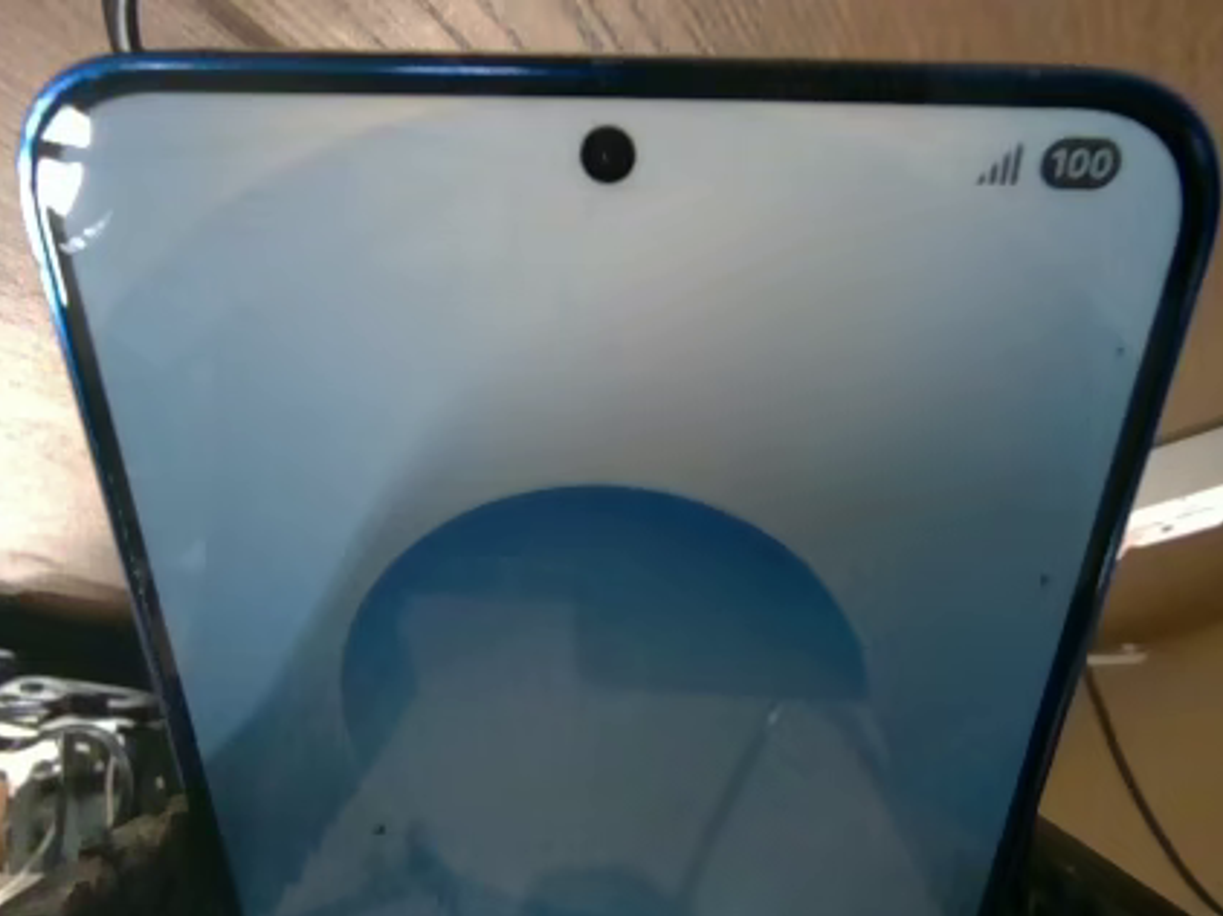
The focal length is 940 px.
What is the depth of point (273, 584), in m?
0.074
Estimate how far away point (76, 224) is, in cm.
6.1
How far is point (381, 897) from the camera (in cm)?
9.0
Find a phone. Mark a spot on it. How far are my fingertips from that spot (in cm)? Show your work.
Where the fingertips would meet: pixel (614, 856), depth: about 9.5 cm
Phone: pixel (618, 372), depth: about 6.4 cm
Forward = object depth - fingertip depth = 6.4 - 9.5 = -3.1 cm
Right of the fingertips: about 0.1 cm
Down from the fingertips: about -4.4 cm
Total distance = sqrt(forward^2 + right^2 + down^2) = sqrt((-3.1)^2 + 0.1^2 + (-4.4)^2) = 5.4 cm
